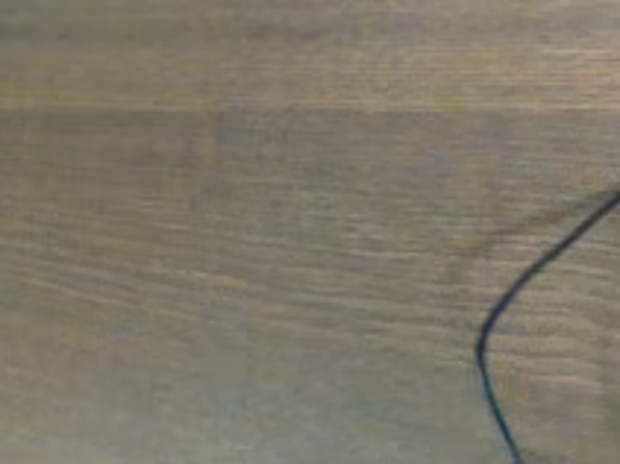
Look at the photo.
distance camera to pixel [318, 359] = 42.0 cm
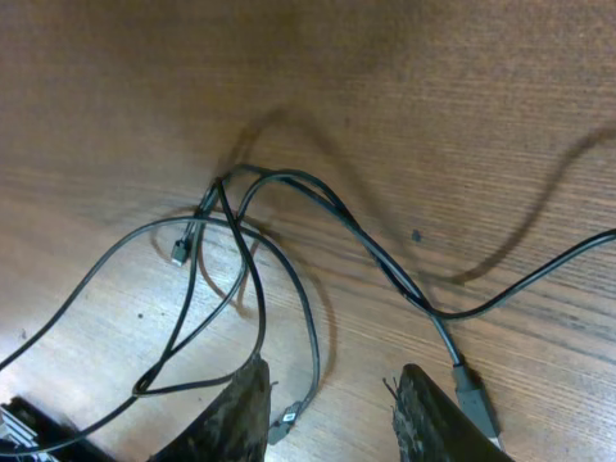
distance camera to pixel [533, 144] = 15.5 cm
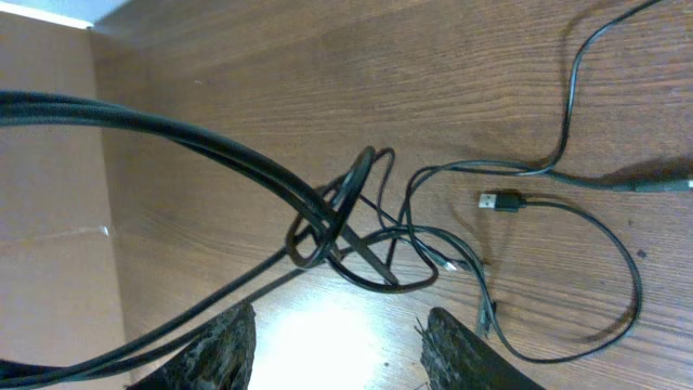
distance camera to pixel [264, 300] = 47.9 cm
